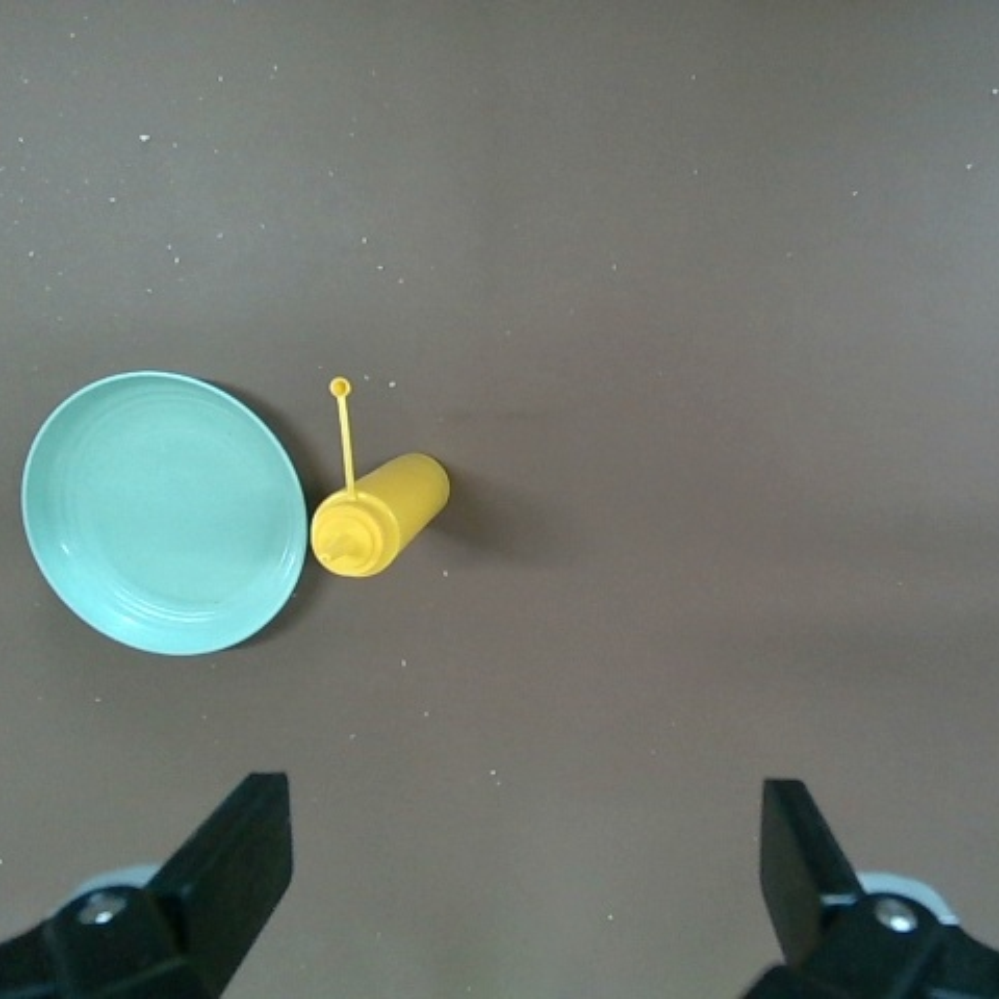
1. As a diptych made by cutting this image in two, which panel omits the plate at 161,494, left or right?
right
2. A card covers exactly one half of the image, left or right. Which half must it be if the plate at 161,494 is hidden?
left
